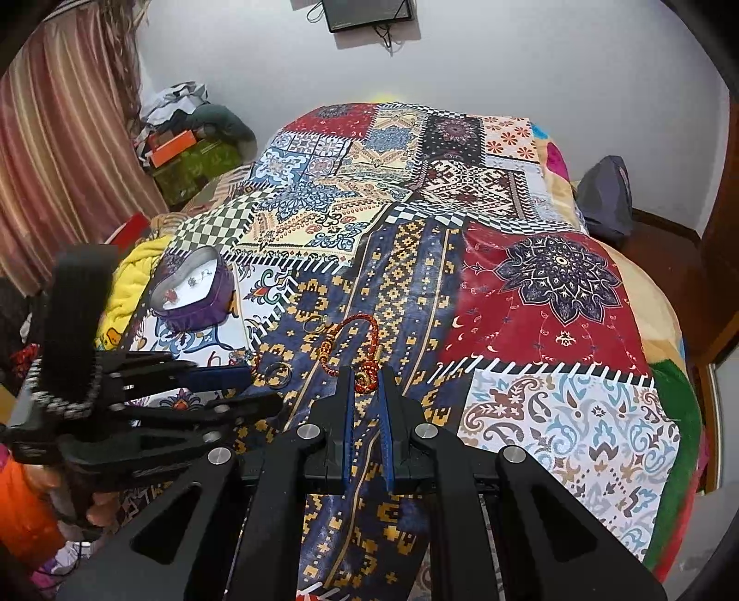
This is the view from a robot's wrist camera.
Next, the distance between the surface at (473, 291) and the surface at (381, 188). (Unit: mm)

248 mm.

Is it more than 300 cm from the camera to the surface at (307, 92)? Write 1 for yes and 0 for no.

0

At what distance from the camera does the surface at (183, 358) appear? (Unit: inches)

9.3 in.

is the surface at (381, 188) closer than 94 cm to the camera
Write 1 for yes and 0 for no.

1

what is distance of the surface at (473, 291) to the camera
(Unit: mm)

222 mm.

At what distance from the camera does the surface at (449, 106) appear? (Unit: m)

1.093 m.

